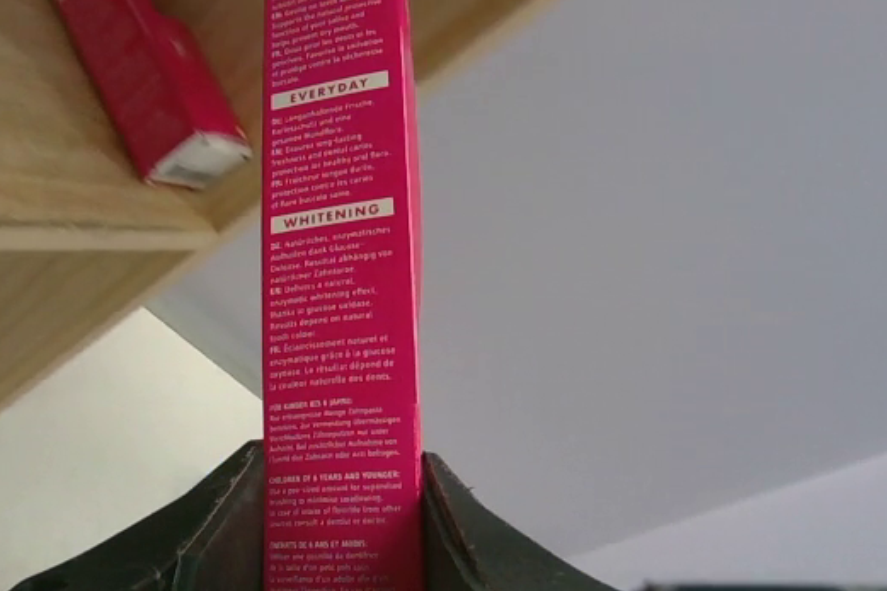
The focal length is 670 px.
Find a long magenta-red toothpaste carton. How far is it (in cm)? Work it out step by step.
Position in the image: (341, 150)
Edge pixels: (264, 307), (416, 306)
Span in pixels = √((416 - 264)² + (307 - 306)²) = 152 px
Real span ≈ 3.3 cm
Depth = focal length × real span / span in pixels = 670 × 3.3 / 152 = 14.5 cm
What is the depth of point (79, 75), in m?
0.267
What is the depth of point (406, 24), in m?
0.152
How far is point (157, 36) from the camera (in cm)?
25.8
